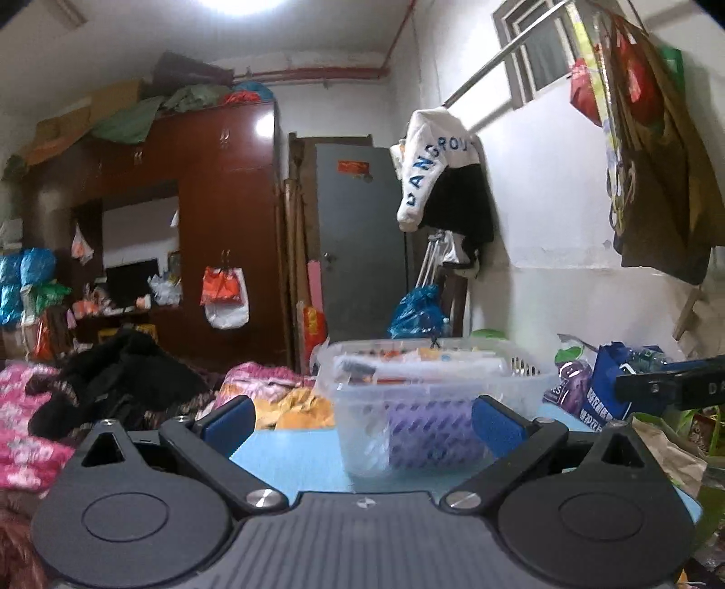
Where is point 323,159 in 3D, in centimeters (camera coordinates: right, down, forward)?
(-33.2, -139.1, 265.8)

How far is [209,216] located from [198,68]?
1513 mm

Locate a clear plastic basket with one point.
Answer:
[363,435]

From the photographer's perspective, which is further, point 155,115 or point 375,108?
point 375,108

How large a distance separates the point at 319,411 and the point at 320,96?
298.6 cm

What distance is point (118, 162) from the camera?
2044mm

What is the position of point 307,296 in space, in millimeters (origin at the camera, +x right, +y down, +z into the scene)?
(-466, -205, 2866)

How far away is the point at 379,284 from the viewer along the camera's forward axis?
2957mm

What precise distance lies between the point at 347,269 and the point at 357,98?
176.2 cm

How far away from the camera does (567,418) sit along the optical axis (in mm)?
477

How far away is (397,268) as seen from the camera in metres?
2.97

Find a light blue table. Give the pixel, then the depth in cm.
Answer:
(290, 462), 41.2 cm

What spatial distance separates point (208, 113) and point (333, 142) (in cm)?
119.3

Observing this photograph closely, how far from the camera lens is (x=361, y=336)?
9.769 feet

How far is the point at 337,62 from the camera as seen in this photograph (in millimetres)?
2581

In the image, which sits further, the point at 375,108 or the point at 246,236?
the point at 375,108

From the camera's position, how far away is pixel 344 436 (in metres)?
0.37

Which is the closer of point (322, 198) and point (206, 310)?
point (206, 310)

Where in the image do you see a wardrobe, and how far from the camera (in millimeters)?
(218, 218), 2313 millimeters

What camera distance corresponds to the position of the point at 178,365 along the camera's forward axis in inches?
52.18
